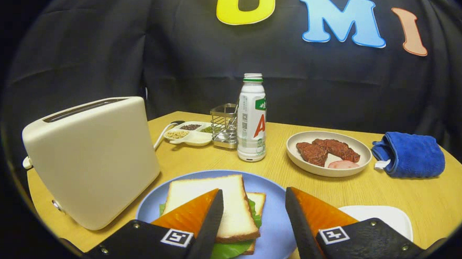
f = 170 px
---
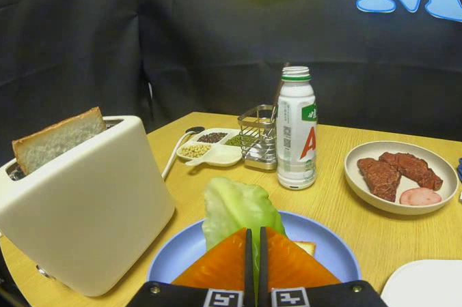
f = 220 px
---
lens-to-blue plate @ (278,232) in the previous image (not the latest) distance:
7 inches
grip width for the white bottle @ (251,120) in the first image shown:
2 inches
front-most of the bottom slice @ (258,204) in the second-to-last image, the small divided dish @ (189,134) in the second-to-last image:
The bottom slice
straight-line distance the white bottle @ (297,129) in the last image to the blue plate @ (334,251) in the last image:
7 inches
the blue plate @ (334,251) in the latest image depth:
8 inches
